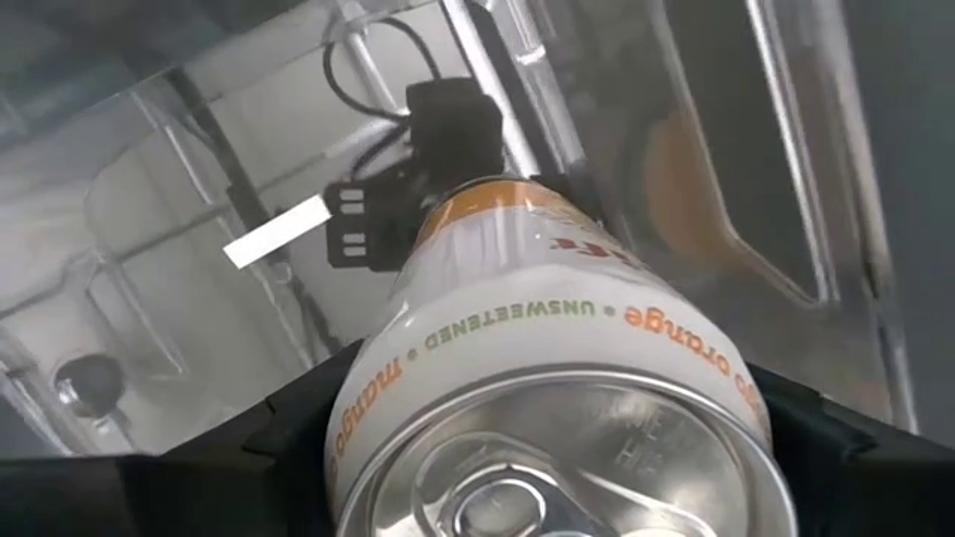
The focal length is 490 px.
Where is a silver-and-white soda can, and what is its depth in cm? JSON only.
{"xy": [548, 412], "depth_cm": 6.3}
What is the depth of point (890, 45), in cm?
18.2
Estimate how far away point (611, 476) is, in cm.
6.6
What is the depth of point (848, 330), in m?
0.21
